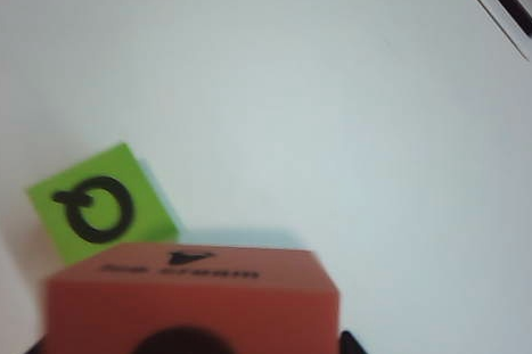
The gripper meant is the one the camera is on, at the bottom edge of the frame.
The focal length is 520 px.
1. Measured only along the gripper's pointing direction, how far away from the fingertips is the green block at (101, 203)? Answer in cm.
approximately 12.4 centimeters
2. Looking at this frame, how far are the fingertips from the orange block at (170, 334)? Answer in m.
approximately 0.012 meters
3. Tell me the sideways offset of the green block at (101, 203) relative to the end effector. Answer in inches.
left 2.5 inches
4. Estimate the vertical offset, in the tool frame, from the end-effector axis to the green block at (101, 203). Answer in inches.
down 2.4 inches
